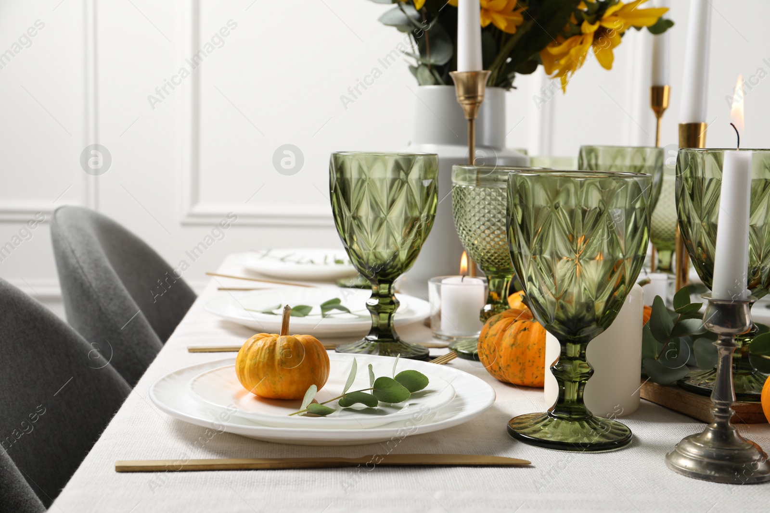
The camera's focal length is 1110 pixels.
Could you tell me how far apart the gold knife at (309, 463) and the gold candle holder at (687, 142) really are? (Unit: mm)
487
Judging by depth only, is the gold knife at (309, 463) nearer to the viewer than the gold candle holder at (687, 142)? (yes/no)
Yes
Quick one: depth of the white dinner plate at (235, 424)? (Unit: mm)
694
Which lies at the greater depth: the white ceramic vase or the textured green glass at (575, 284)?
white ceramic vase
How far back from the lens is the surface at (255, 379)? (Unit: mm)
766
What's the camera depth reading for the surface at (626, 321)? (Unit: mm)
790
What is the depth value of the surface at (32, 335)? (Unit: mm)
994
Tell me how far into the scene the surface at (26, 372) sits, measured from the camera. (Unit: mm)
973
